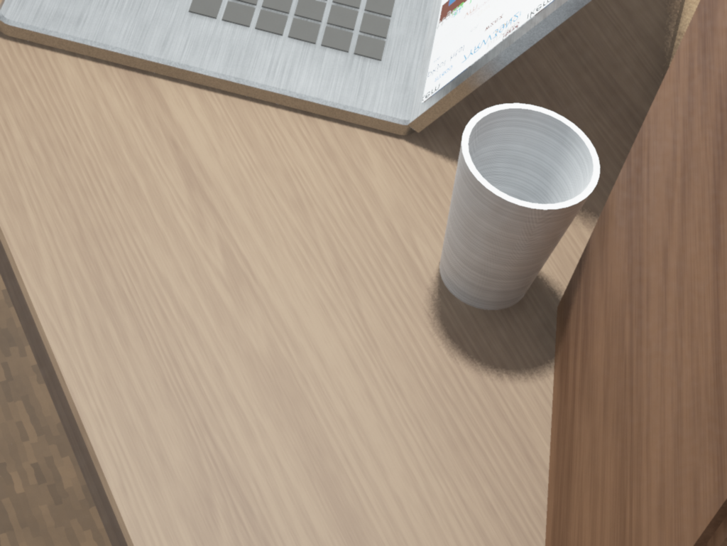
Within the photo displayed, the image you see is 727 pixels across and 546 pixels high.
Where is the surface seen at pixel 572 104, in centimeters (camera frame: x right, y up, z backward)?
(12.1, 9.7, -92.2)

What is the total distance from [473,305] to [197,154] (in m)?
0.17

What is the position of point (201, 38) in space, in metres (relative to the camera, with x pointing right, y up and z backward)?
(-0.089, 0.129, -0.881)

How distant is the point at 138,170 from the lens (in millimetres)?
829

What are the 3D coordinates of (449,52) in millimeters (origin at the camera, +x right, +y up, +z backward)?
(47, 121, -876)

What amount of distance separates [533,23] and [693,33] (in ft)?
0.51

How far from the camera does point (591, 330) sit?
73.3 cm

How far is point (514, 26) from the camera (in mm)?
824

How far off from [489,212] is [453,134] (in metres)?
0.15

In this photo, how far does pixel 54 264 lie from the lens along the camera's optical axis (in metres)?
0.78

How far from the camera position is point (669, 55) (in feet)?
3.13

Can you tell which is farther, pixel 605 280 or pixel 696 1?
pixel 696 1

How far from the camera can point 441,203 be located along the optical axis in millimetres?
854

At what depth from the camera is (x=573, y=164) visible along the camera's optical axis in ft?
2.57

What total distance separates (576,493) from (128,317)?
23.1 cm

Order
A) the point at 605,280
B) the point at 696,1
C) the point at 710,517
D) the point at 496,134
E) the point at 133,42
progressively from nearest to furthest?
1. the point at 710,517
2. the point at 605,280
3. the point at 496,134
4. the point at 133,42
5. the point at 696,1

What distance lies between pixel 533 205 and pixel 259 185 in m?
0.17

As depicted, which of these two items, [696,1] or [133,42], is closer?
[133,42]

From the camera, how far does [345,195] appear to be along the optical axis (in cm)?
84.5

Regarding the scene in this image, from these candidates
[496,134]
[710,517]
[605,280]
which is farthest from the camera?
[496,134]

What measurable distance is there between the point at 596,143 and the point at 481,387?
0.19m

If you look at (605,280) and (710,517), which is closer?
(710,517)

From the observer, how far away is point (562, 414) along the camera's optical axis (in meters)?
0.76
